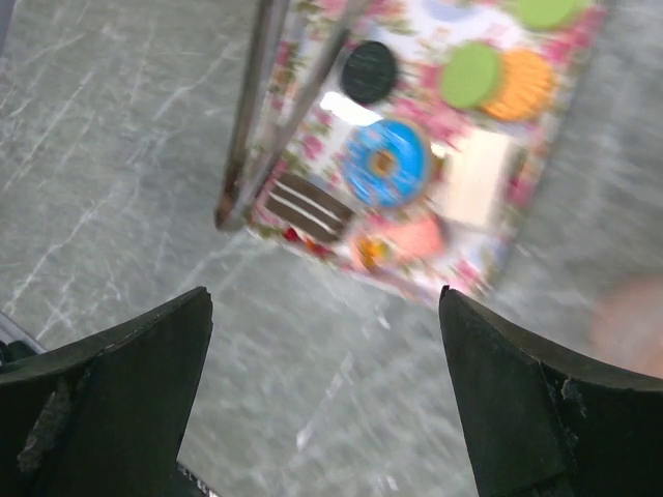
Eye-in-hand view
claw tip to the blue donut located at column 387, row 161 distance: 17 centimetres
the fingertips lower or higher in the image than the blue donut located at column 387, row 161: Lower
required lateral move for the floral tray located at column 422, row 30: Right
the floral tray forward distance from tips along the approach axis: 24 centimetres
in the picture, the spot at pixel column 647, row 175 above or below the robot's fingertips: Above
